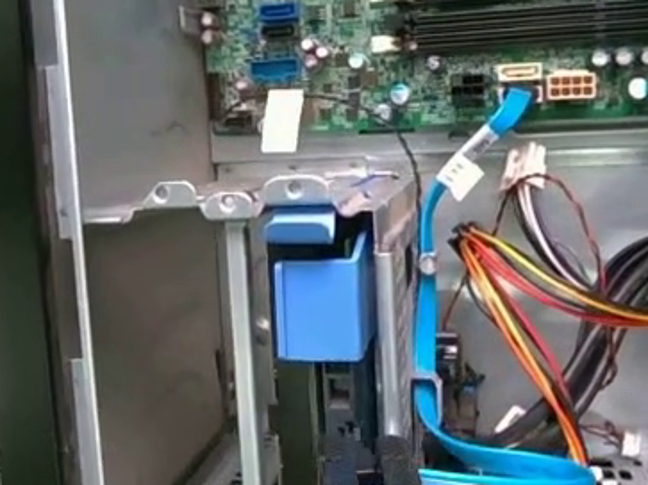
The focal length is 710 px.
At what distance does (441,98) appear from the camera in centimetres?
30.3

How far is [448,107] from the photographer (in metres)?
0.304

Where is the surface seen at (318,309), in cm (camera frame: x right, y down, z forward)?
(-0.1, 1.7, 18.2)

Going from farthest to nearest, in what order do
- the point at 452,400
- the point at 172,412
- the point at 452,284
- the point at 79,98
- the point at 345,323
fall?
the point at 452,284
the point at 452,400
the point at 172,412
the point at 79,98
the point at 345,323

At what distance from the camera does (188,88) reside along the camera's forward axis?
1.019 ft

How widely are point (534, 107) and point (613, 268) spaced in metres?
0.074

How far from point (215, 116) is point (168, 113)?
1.40 inches

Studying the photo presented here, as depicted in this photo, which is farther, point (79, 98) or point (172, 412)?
point (172, 412)

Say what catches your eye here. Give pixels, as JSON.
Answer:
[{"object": "thin blue ribbon cable", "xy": [432, 293]}]

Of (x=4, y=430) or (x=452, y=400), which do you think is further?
(x=452, y=400)

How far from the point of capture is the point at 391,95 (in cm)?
29.9

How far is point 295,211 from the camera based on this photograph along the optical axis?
17.9cm

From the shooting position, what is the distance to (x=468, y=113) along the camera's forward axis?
303mm

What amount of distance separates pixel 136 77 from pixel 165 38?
3.2 cm

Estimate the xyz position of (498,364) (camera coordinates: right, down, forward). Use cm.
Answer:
(8.1, 5.6, 33.3)

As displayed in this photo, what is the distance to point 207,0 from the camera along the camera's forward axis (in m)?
0.309

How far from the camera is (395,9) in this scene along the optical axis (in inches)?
11.79
